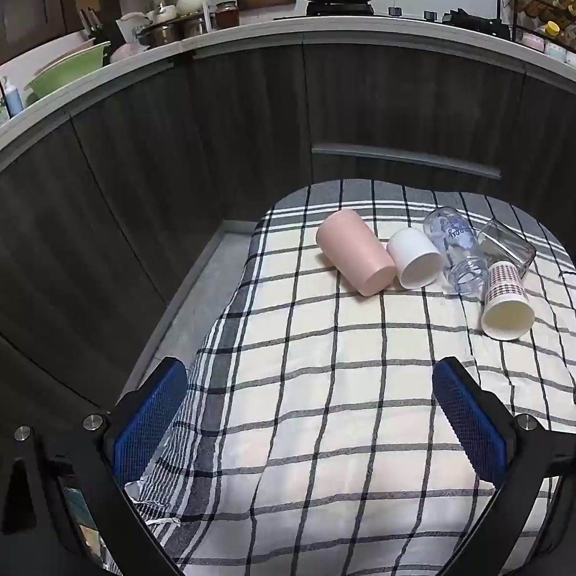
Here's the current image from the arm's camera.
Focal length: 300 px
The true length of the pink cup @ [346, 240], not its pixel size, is 11.9 centimeters.
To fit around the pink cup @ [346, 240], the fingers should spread 6.4 centimeters.
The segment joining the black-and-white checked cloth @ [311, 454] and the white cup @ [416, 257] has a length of 25.6 centimeters.
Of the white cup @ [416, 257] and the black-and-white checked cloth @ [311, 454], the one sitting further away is the white cup.
